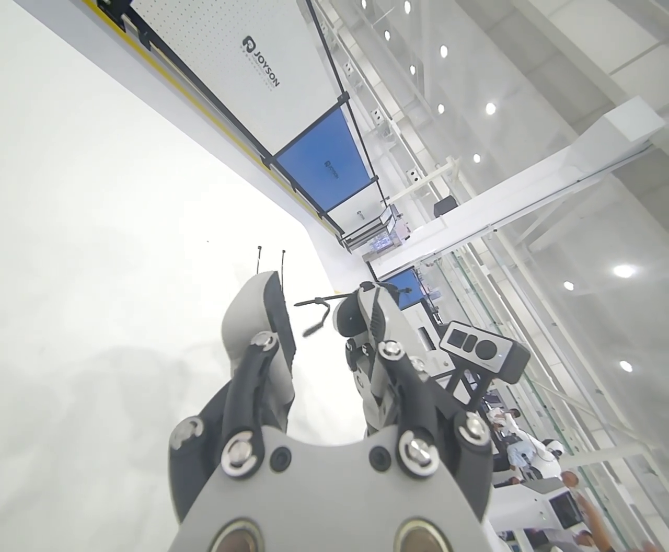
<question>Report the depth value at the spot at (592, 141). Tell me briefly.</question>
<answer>The camera sees the spot at (592, 141) at a depth of 223.1 cm.</answer>
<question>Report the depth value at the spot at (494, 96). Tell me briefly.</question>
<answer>The camera sees the spot at (494, 96) at a depth of 331.4 cm.</answer>
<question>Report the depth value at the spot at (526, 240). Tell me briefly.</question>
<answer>The camera sees the spot at (526, 240) at a depth of 405.5 cm.</answer>
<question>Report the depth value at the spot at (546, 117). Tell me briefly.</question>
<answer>The camera sees the spot at (546, 117) at a depth of 280.2 cm.</answer>
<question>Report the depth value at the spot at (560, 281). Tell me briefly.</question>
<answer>The camera sees the spot at (560, 281) at a depth of 377.6 cm.</answer>
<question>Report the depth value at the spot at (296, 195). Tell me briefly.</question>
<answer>The camera sees the spot at (296, 195) at a depth of 291.9 cm.</answer>
